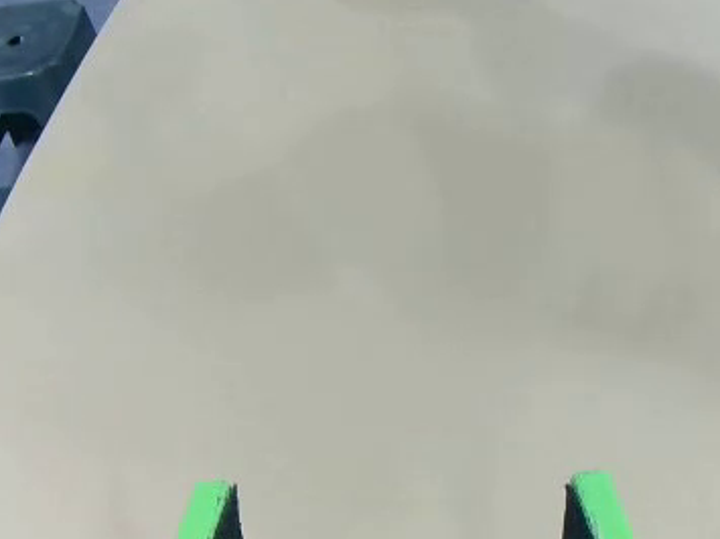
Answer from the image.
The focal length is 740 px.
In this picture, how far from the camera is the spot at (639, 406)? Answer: 39.3 cm
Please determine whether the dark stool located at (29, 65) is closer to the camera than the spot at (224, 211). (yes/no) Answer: no
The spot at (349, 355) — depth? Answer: 41.0 cm
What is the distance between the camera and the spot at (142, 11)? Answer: 61.0 cm
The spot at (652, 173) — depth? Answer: 50.1 cm
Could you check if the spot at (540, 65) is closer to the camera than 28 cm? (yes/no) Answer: no
